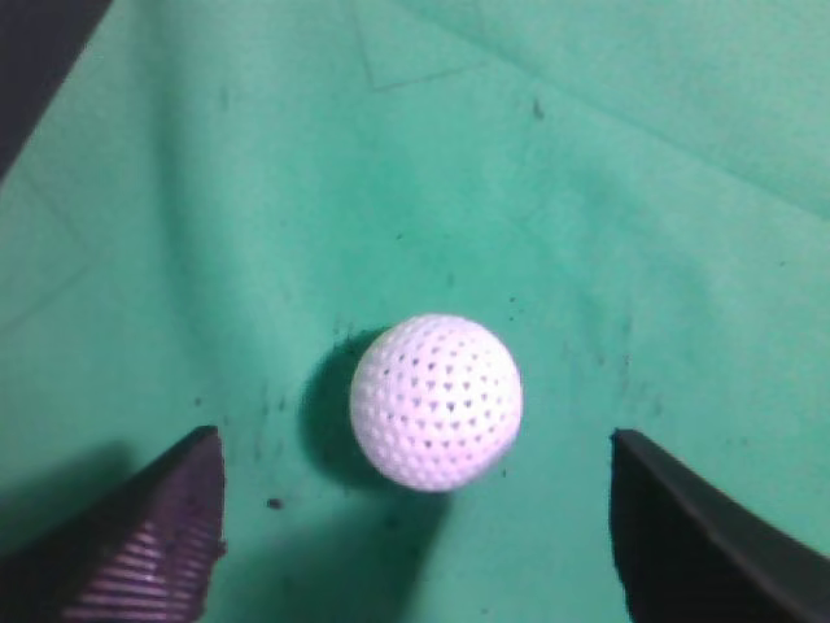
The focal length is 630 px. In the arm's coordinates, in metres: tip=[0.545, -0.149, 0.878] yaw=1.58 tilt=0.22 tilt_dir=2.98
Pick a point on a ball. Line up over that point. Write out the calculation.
Ball: at (436, 383)
Going straight down, the gripper lands at: (406, 386)
Gap right in the picture ≈ 0.007 m
Gap up in the picture ≈ 0.001 m
Picture right, in the arm's axes = (cos(yaw), sin(yaw)) = (cos(1.58), sin(1.58)) = (-0.009, 1.000)
Picture up, in the arm's axes = (-sin(yaw), cos(yaw)) = (-1.000, -0.009)
Move = gap right × picture right + gap up × picture up = 0.007 × (-0.009, 1.000) + 0.001 × (-1.000, -0.009) = (-0.001, 0.007) m
Goal = tip + move = (0.545, -0.149) + (-0.001, 0.007) = (0.544, -0.142) m
Length of the move = √((-0.001)² + 0.007²) = 0.007 m
Lined up already (within 0.02 m)? 0.007 < 0.02, so yes
